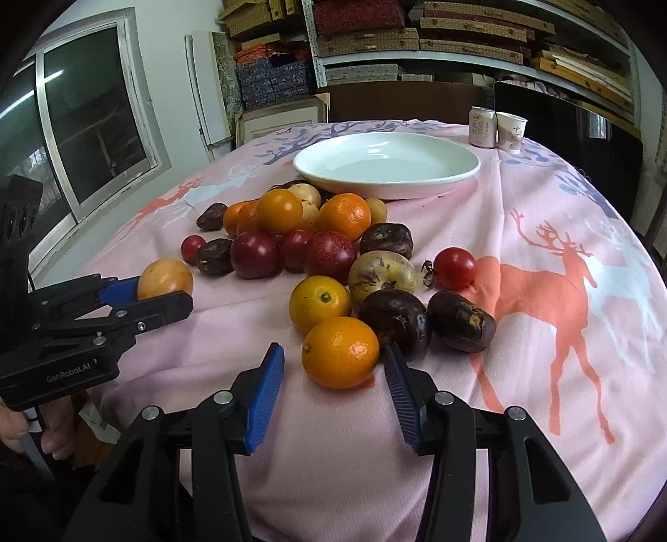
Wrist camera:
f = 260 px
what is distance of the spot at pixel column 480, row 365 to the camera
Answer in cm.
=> 11.8 cm.
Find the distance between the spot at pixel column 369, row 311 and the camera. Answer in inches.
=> 5.0 in.
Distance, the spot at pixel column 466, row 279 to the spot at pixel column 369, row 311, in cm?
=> 7.8 cm.
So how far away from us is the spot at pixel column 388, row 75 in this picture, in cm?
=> 98.9 cm.
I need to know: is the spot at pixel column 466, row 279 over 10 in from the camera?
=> No.
